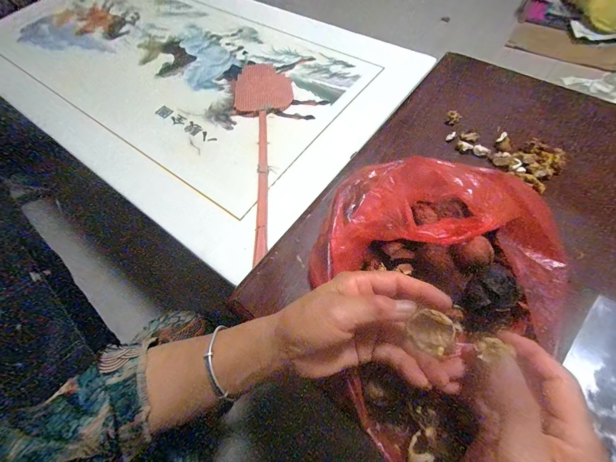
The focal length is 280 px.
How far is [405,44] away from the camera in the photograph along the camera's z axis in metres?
1.82

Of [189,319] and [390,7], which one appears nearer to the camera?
[189,319]

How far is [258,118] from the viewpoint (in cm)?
56.2

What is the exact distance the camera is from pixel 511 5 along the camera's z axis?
145.7cm

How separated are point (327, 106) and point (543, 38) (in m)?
1.32

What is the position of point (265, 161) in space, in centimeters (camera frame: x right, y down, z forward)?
(-7.7, -12.5, 50.0)

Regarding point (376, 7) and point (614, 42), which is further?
point (376, 7)

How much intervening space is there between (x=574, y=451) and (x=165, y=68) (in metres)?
0.88

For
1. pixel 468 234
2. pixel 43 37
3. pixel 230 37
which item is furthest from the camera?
pixel 43 37

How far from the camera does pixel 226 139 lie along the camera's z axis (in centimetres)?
53.9

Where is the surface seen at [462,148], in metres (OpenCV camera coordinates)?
(0.219, -0.117, 0.394)

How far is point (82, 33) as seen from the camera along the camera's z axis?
828 mm

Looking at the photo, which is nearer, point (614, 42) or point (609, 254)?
point (609, 254)

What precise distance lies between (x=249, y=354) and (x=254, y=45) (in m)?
0.72

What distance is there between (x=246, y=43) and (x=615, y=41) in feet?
5.22

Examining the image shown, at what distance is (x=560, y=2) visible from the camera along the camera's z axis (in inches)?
50.80

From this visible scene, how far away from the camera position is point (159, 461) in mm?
318

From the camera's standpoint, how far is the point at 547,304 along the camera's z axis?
256 mm

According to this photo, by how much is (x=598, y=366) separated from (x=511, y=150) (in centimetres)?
26.7

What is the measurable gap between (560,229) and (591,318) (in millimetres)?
104

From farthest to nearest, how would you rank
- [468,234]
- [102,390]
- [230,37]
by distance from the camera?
[230,37]
[102,390]
[468,234]

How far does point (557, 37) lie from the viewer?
1.18 metres

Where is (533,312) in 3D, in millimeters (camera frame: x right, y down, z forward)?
(207, 75, 256)
